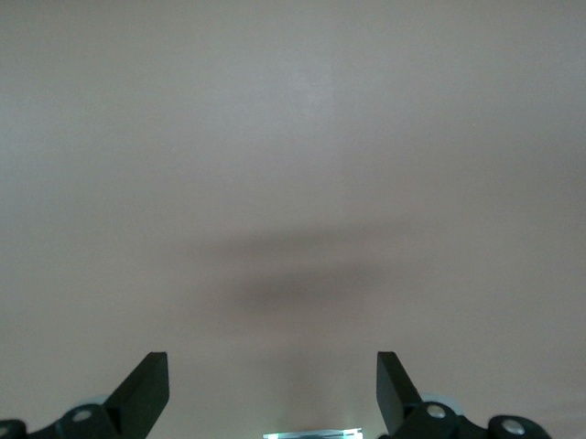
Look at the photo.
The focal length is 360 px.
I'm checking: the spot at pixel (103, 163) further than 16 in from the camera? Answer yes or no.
yes
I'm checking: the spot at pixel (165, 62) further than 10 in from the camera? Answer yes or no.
yes
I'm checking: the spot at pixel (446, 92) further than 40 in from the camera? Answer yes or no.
no
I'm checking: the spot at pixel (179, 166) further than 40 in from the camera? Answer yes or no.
no
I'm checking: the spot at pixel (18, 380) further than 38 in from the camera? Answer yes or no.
no
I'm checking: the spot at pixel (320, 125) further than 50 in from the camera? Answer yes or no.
no
